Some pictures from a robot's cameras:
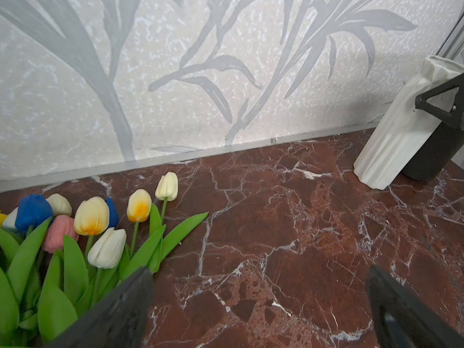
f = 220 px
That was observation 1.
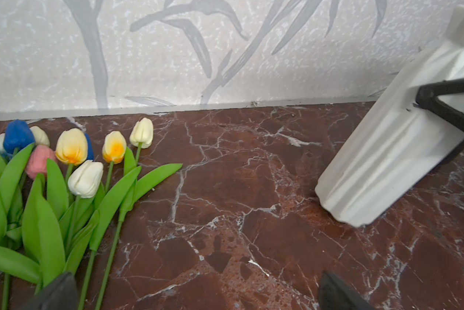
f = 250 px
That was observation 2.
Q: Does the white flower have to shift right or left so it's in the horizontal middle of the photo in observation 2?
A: right
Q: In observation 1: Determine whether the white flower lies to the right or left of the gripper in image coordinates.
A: left
